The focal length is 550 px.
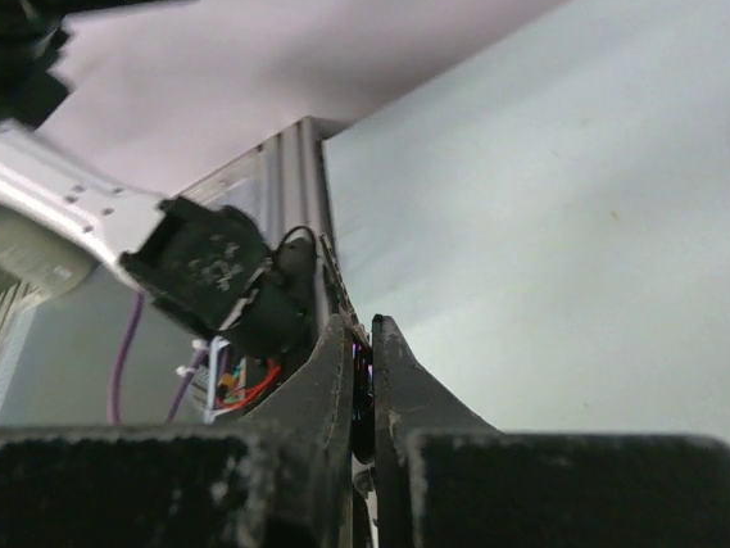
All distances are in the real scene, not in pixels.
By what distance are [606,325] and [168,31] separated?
52.7cm

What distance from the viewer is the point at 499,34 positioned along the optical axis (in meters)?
0.63

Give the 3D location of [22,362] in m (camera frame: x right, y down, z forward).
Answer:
(-0.439, 0.113, 0.707)

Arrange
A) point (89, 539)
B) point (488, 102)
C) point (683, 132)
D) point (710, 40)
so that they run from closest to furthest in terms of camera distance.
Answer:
point (89, 539) → point (683, 132) → point (710, 40) → point (488, 102)

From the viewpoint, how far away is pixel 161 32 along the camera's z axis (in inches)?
23.18

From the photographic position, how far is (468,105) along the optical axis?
533 mm

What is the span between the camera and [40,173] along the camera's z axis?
1.278 ft

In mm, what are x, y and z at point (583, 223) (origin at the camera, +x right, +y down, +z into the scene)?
(155, -36, 390)

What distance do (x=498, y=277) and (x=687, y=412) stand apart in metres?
0.15

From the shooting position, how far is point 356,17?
23.55 inches

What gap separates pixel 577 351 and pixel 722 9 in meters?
0.32

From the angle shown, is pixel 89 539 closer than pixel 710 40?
Yes

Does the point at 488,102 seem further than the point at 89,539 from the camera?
Yes

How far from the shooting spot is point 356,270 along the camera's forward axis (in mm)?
485

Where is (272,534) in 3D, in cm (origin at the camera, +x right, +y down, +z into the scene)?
(-0.5, 1.5, 3.2)

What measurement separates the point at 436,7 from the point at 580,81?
210mm

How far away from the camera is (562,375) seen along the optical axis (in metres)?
0.34

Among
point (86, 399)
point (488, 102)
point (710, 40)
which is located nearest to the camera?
point (710, 40)

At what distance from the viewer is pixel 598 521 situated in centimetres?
3.2

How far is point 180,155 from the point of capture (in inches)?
27.81

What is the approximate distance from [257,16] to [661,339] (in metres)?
0.50

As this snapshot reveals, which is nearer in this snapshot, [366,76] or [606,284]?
[606,284]

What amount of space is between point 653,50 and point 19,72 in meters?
0.46
